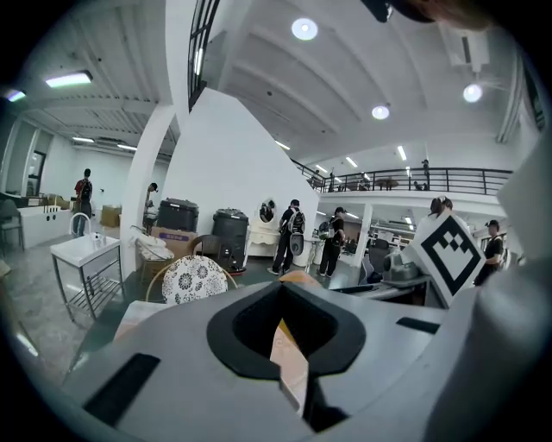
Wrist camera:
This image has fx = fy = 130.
What depth does the camera see the spot at pixel x=390, y=154 at?
=> approximately 442 cm
Which is the far one, the spot at pixel x=302, y=262 or the spot at pixel x=205, y=196?
=> the spot at pixel x=302, y=262
More than 1000 cm between the camera and the spot at pixel x=386, y=158?
=> no
Is the spot at pixel x=238, y=271 more in the foreground than the spot at pixel x=273, y=175?
=> yes
Please determine how far apart the spot at pixel x=390, y=154 and the spot at pixel x=273, y=175 are.
=> approximately 577 cm
Looking at this photo, what's the depth of the spot at pixel x=304, y=187?
=> approximately 345 cm
